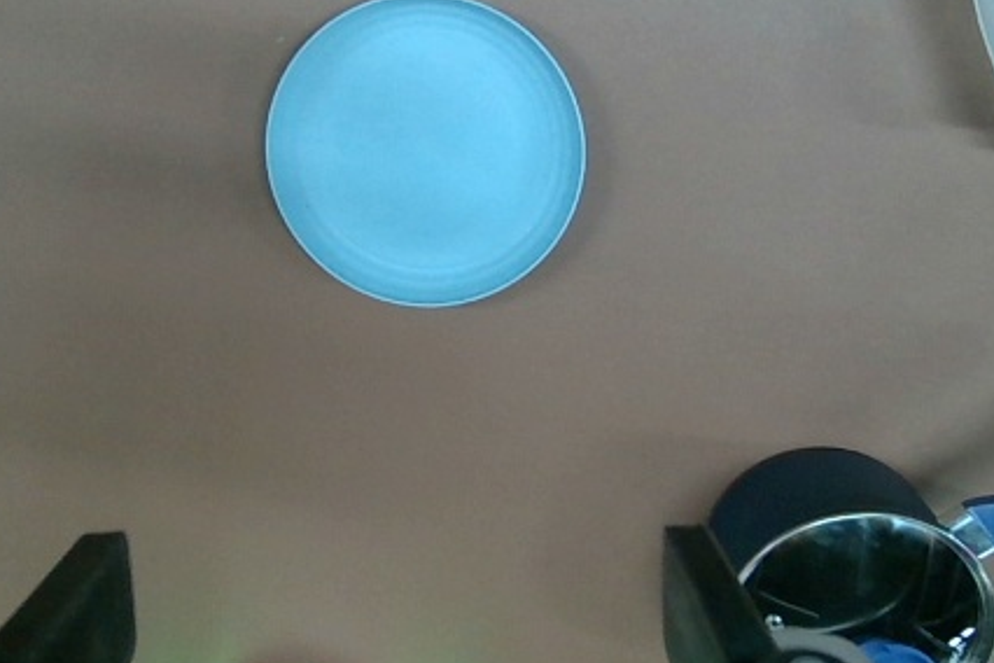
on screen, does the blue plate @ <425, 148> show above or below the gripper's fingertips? above
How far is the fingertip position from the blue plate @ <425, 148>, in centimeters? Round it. 43
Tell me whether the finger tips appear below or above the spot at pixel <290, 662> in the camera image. above
